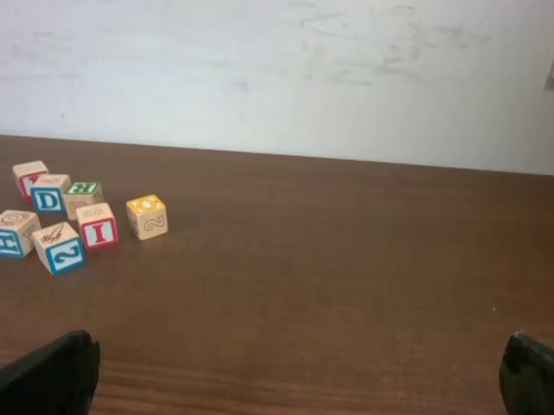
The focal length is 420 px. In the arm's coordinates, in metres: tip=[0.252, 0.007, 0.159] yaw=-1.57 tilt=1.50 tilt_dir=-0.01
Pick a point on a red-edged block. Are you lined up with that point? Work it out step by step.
Red-edged block: pixel (97, 222)
Where the gripper would land if it went straight down: below the picture
Error right in the picture ~ -0.178 m
Error up in the picture ~ 0.265 m
Picture right, in the arm's axes = (cos(yaw), sin(yaw)) = (cos(-1.57), sin(-1.57)) = (0.001, -1.000)
Picture up, in the arm's axes = (-sin(yaw), cos(yaw)) = (1.000, 0.001)
Move = error right * picture right + error up * picture up = -0.178 * (0.001, -1.000) + 0.265 * (1.000, 0.001) = (0.265, 0.178) m
Goal = tip + move = (0.252, 0.007) + (0.265, 0.178) = (0.517, 0.185) m
Distance to move = sqrt(0.265**2 + 0.178**2) = 0.319 m
Lined up (within 0.02 m)? 0.319 >= 0.02, so no
